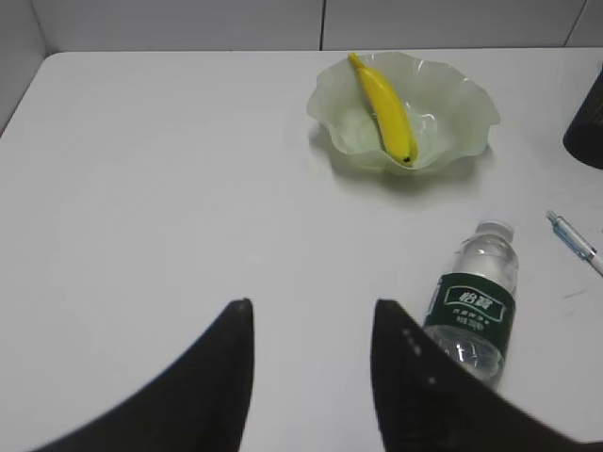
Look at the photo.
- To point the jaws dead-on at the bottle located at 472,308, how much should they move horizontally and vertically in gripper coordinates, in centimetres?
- Aligning the claw with the bottle located at 472,308 in gripper coordinates takes 12.2 centimetres to the right and 11.5 centimetres down.
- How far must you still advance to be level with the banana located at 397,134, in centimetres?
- Something like 39.0 centimetres.
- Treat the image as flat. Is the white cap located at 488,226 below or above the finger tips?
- The white cap located at 488,226 appears above the finger tips in the image.
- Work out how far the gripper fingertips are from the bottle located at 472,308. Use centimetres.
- Looks like 25.7 centimetres.
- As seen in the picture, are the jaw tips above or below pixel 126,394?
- The jaw tips appear above pixel 126,394 in the picture.
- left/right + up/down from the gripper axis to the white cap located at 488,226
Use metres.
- Shift 0.164 metres to the right and 0.090 metres down.
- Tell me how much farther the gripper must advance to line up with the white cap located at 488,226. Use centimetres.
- Close to 28.8 centimetres.
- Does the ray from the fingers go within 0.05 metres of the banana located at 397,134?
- no
